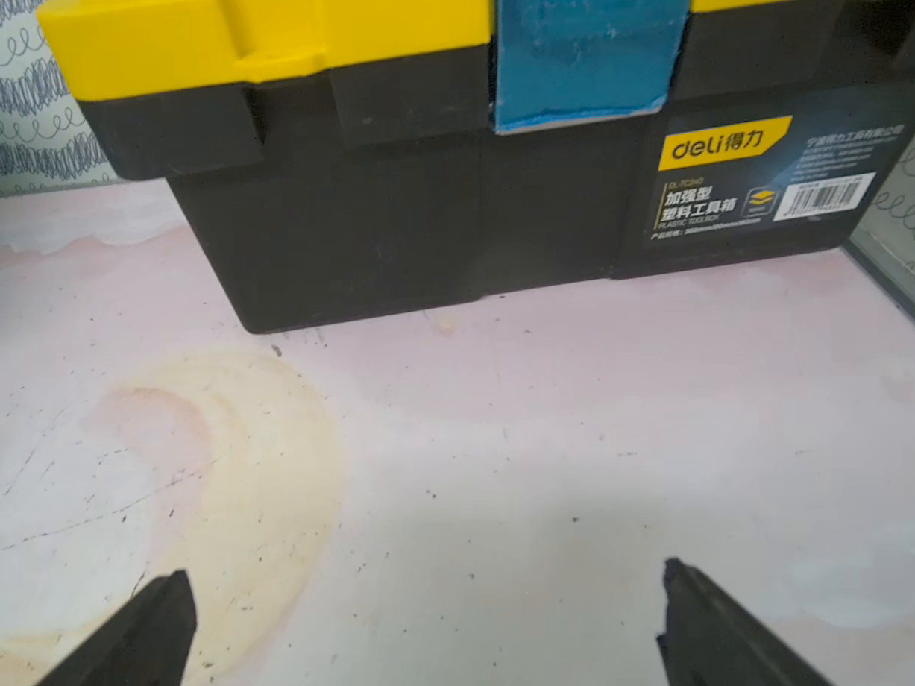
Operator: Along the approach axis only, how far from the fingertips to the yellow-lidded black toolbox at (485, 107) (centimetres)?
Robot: Approximately 13.0 centimetres
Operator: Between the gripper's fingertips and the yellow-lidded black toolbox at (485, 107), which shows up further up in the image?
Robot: The yellow-lidded black toolbox at (485, 107)
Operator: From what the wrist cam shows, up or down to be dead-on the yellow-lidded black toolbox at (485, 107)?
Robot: Up
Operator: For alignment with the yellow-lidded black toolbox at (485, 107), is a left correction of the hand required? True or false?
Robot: False
